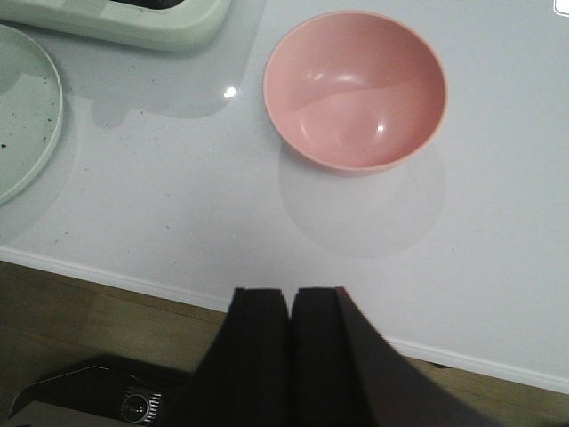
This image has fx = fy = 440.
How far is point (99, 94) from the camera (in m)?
0.385
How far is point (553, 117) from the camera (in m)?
0.381
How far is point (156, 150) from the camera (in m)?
0.369
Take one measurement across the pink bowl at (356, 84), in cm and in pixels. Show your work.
Real size ≈ 13.5 cm
Edge pixels: (264, 91), (446, 91)
Size in the image = 446 - 264 = 182 px
